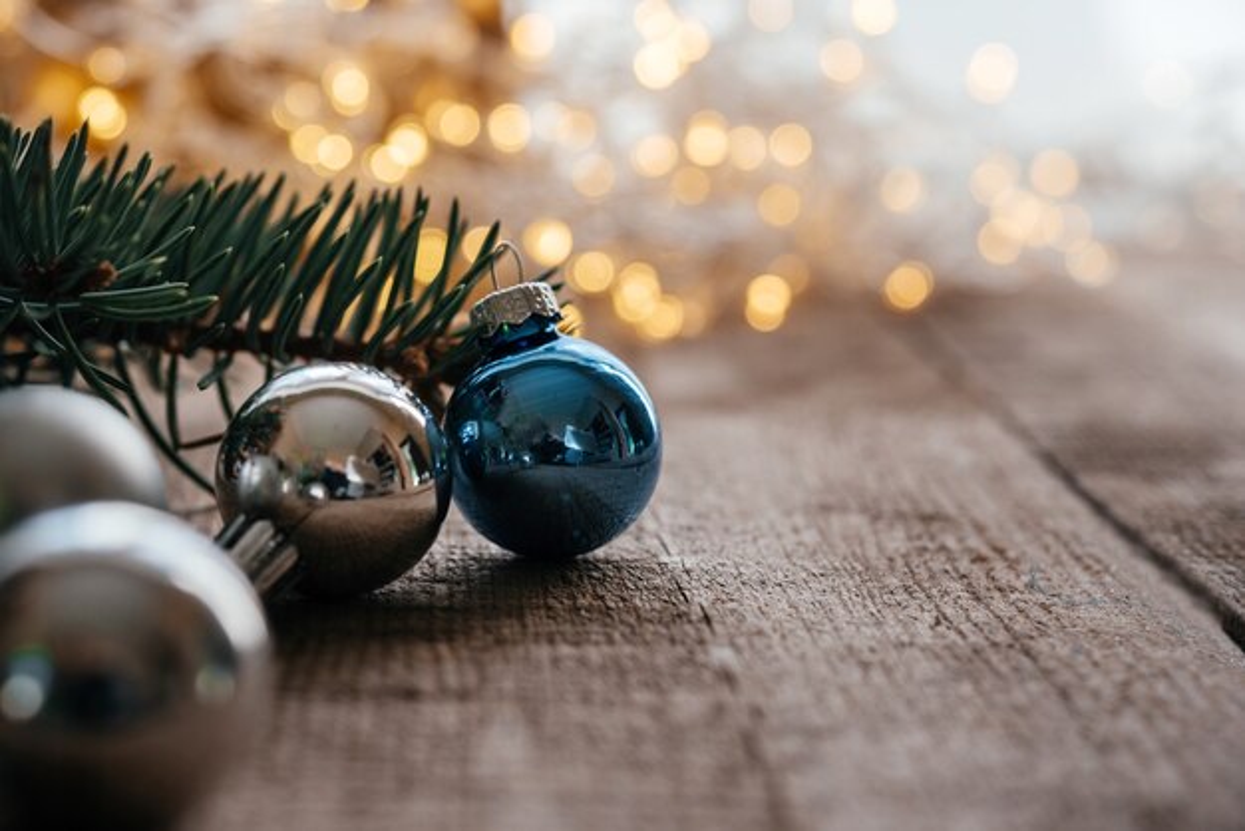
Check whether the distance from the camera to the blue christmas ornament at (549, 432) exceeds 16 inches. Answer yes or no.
no
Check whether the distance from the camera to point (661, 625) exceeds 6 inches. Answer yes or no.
yes
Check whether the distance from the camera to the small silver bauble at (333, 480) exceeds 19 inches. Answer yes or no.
no
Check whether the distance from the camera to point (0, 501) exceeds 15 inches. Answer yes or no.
no
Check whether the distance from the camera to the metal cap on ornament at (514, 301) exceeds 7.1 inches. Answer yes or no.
yes
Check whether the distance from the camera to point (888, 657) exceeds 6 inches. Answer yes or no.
yes
